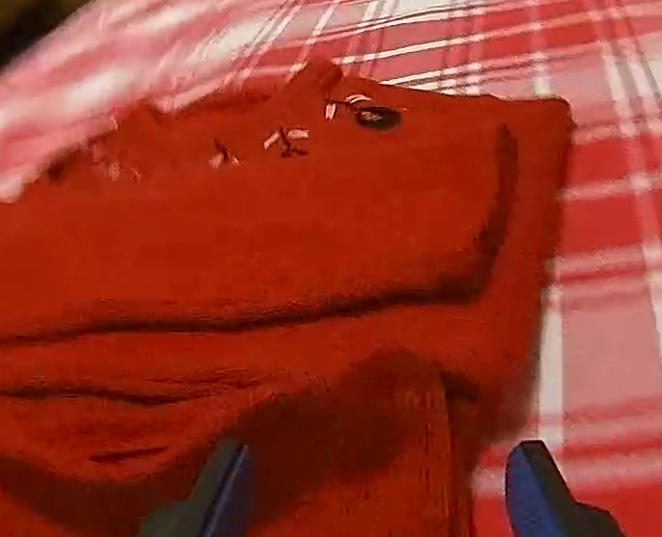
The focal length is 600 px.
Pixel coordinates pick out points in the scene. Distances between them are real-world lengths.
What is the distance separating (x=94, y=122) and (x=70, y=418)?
309mm

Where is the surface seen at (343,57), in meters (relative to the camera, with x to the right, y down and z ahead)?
(0.006, -0.137, 0.368)

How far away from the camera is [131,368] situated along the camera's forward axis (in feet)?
0.695

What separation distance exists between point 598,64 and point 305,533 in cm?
26.6

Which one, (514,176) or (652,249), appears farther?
(514,176)

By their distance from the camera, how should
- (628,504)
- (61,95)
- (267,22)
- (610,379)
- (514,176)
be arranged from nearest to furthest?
(628,504) < (610,379) < (514,176) < (267,22) < (61,95)

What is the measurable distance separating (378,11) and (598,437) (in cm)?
36.5

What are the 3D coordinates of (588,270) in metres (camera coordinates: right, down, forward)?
(0.087, 0.000, 0.188)

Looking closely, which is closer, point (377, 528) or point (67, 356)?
point (377, 528)

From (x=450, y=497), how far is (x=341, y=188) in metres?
0.141

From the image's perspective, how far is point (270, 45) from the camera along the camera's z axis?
42.3 cm

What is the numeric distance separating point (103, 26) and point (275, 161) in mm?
594

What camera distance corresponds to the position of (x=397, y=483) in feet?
0.487

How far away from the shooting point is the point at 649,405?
145mm

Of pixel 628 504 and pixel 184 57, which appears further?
pixel 184 57

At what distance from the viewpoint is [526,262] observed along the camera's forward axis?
7.36 inches

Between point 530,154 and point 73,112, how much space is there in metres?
0.415

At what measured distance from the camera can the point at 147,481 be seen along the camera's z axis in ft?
0.579

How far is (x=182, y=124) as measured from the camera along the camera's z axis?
0.357 metres

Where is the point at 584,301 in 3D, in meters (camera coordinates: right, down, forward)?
(0.082, 0.010, 0.180)

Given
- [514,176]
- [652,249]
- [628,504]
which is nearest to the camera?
[628,504]

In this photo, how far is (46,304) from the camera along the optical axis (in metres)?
0.252

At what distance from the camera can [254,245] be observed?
0.233 metres
